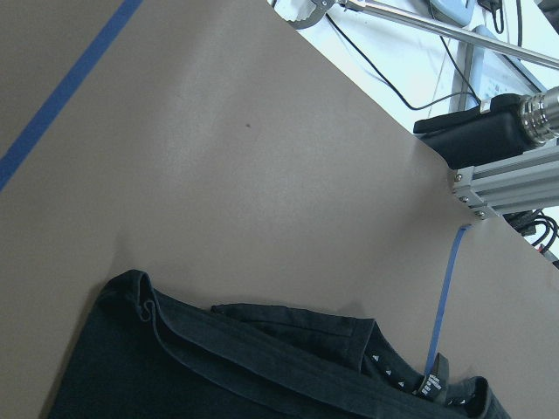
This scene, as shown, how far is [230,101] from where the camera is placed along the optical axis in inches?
13.11

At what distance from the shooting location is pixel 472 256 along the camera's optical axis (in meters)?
0.475

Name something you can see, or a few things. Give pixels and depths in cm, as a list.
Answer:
- T-shirt (175, 375): 27.4 cm

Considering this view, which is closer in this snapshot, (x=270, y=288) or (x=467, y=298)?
(x=270, y=288)

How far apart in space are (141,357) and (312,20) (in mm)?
436

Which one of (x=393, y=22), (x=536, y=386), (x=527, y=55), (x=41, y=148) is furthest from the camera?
(x=527, y=55)

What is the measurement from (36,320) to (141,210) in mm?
91

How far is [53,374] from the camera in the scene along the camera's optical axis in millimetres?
239

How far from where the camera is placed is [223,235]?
31.1cm

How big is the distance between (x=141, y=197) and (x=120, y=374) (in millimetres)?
116

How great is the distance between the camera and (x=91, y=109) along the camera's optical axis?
0.274 m

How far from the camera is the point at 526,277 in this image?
0.531 metres

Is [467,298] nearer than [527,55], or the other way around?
[467,298]

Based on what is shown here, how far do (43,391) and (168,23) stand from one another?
10.54 inches

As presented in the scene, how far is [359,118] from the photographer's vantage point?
41.0 cm

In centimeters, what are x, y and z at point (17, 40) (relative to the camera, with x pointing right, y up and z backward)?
(-16.7, 10.9, -25.6)

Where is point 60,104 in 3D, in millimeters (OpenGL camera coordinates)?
(-143, 70, -264)

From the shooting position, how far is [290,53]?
0.375 m
